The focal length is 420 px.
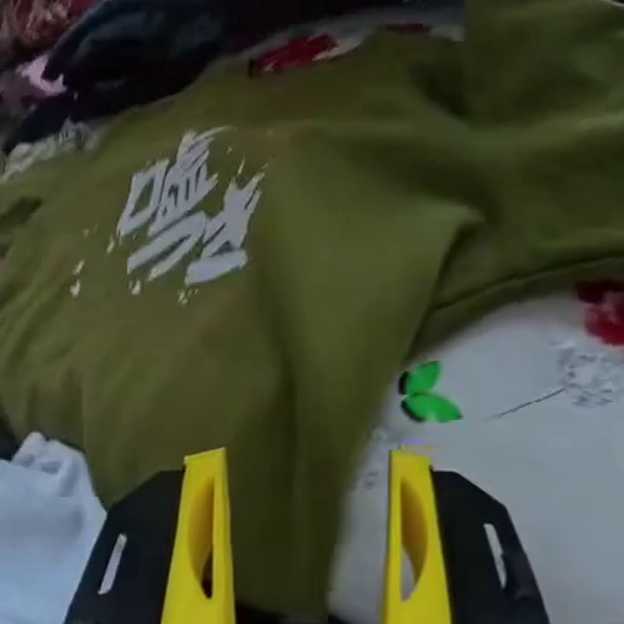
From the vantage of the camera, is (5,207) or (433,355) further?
(5,207)

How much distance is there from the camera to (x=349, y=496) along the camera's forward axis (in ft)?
0.684

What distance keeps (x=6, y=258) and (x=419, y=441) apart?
2.272 feet

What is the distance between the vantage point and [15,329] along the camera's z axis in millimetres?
468

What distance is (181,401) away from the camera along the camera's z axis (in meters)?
0.281

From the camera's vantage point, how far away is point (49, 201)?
0.647m

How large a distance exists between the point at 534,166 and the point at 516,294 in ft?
0.297

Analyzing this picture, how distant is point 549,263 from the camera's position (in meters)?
0.228

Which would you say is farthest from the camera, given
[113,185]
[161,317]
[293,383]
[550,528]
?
[113,185]

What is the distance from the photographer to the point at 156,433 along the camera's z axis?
0.278 m

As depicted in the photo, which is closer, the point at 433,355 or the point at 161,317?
the point at 433,355

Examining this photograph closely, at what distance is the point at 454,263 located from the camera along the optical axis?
0.250m

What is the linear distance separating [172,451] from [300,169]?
0.241 meters

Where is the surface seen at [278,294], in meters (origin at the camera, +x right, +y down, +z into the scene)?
(-0.021, -0.011, 0.268)

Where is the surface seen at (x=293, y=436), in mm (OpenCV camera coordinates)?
(-10, 68, 225)

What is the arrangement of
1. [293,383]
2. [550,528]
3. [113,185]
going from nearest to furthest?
[550,528], [293,383], [113,185]

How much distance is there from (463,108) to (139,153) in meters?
0.458

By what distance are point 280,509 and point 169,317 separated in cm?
19.6

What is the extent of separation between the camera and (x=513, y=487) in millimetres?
184

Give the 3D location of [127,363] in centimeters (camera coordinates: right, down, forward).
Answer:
(-15.5, 3.6, 33.5)

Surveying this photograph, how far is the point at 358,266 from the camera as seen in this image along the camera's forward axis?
0.258 m

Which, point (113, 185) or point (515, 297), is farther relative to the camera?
point (113, 185)

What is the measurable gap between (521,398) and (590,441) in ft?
0.144
